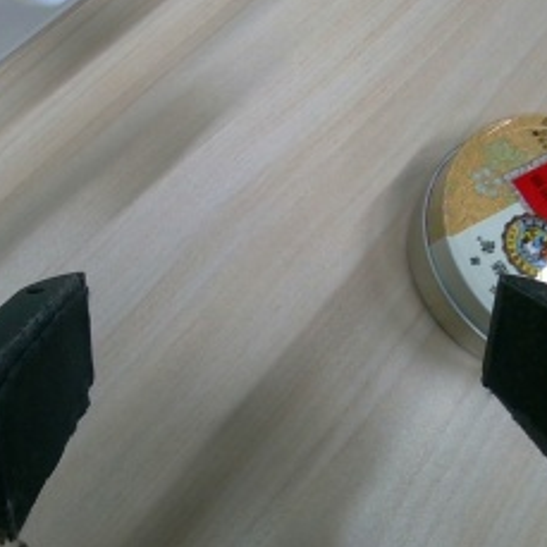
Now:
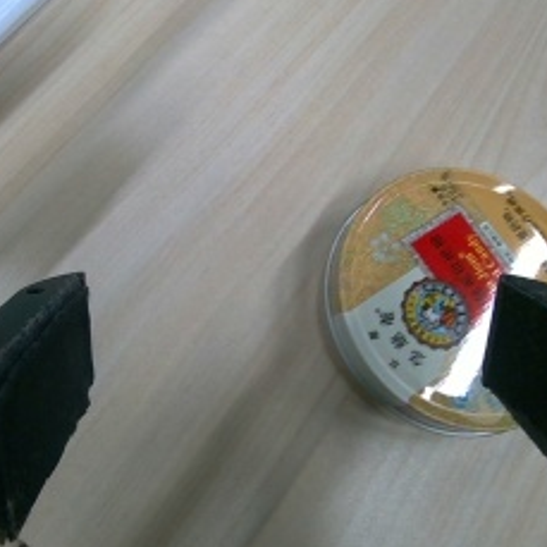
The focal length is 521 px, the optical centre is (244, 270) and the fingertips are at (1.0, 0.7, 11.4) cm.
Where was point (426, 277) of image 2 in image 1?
[526, 213]
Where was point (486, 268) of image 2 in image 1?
out of view
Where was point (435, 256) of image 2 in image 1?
[535, 195]
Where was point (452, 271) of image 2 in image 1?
out of view
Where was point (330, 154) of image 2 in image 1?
[422, 104]
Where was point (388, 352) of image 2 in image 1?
[488, 278]
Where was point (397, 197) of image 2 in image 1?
[499, 136]
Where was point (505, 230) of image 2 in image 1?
out of view
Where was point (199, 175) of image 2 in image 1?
[296, 111]
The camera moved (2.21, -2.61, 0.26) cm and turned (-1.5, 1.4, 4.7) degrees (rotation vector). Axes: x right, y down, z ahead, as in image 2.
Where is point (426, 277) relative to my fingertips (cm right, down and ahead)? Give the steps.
Same point in image 1: (526, 213)
Lens distortion: small
Corrected for the turn = (526, 213) rotated by (1.5, -1.4, -4.7) degrees = (505, 178)
Disparity in y = 178 - 277 = -99 px
Pixels from centre = 178 - 270 = -92 px
Depth = (focal length · move down - pixels from centre · move ahead) / disparity = (521 · (-2.61) - (-92) · 0.26) / (-99) = (-1359.81 - (-23.92)) / (-99) = -1335.89 / (-99) = 13.5 cm
Right of the camera = (x - centre x) · depth / focal length = (426 - 244) · 13.5 / 521 = 4.7 cm
Down from the camera = (y - centre y) · depth / focal length = (277 - 270) · 13.5 / 521 = 0.2 cm
Offset = (right, down, depth) - fingertips = (4.7, 0.2, 13.5) - (1.0, 0.7, 11.4) = (3.7, -0.5, 2.1) cm
Between the fingers? no
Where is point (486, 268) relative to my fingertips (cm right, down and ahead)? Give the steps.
Same point in image 1: out of view, so can't triangulate
Depth by eye ≈ 13.6 cm
Right of the camera = (x - centre x) · depth / focal length = (486 - 244) · 13.6 / 521 = 6.3 cm
Down from the camera = (y - centre y) · depth / focal length = (268 - 270) · 13.6 / 521 = -0.1 cm
Offset = (right, down, depth) - fingertips = (6.3, -0.1, 13.6) - (1.0, 0.7, 11.4) = (5.3, -0.8, 2.2) cm
Between the fingers? no
